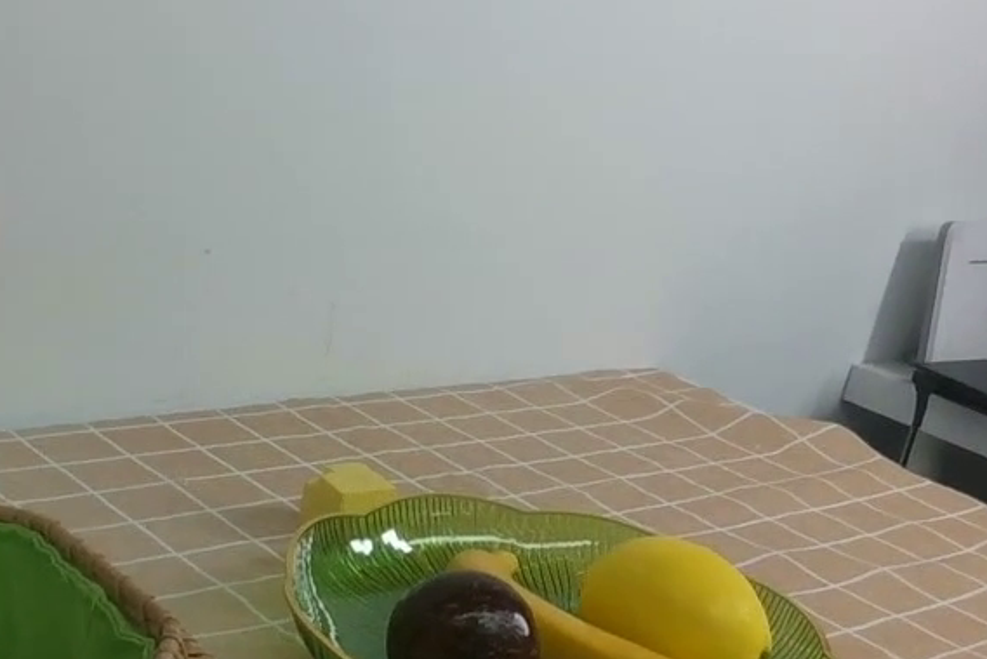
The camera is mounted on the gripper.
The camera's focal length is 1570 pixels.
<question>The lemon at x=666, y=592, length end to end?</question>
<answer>about 3.5 inches</answer>
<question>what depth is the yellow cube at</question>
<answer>about 32.5 inches</answer>
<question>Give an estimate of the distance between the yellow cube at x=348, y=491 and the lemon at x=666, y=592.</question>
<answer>about 7.2 inches</answer>
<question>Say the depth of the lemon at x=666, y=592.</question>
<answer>about 28.4 inches</answer>
